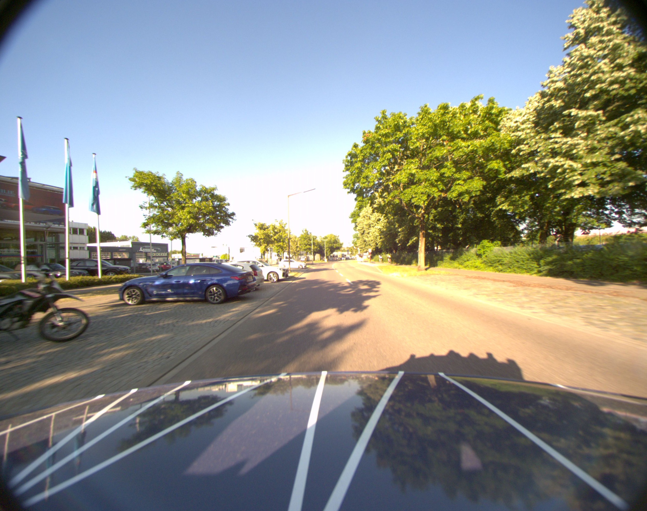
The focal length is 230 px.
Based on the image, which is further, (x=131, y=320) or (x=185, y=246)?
(x=185, y=246)

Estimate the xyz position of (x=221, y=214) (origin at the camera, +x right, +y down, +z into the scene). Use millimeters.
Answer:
(-8125, -3397, 17774)

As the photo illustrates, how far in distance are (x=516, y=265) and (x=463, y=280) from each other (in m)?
3.44

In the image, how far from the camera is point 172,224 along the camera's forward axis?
15787mm

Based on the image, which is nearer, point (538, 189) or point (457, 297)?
point (457, 297)

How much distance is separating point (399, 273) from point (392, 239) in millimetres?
13905

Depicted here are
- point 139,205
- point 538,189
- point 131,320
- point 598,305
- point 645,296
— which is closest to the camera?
point 131,320

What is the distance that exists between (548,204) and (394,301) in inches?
515

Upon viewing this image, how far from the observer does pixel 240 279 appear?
26.7ft

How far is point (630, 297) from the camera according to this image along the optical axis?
7884mm

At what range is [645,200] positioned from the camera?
64.2 ft

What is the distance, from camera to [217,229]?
62.8 ft

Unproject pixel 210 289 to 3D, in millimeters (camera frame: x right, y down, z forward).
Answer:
(-4054, 1101, 8022)

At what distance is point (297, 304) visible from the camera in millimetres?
8289

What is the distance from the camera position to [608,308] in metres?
6.80

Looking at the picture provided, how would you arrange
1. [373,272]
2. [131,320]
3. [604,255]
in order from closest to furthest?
1. [131,320]
2. [604,255]
3. [373,272]

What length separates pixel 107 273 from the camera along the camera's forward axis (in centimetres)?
1815

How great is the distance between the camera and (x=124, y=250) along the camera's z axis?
70.0m

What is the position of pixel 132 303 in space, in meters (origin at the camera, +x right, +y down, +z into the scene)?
(-6.64, 1.58, 7.87)

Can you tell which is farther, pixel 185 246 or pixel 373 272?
pixel 373 272

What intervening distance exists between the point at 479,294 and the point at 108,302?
612 inches

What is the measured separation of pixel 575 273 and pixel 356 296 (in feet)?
36.2

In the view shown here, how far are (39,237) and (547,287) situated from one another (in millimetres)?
37175
